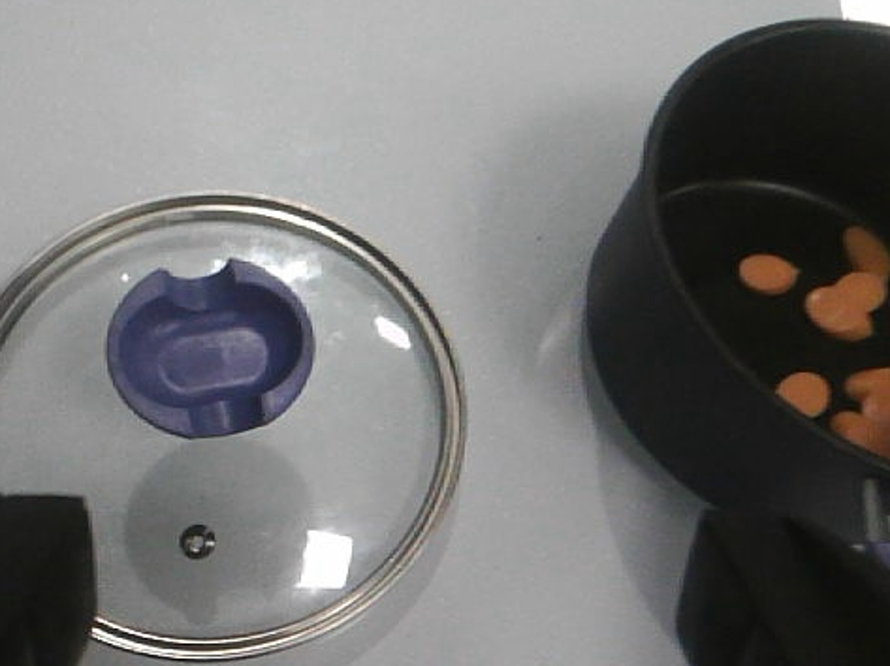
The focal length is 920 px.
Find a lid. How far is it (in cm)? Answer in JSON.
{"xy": [215, 367], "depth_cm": 28.4}
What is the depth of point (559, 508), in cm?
32.8
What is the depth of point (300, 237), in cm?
36.3
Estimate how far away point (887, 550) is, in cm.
25.1
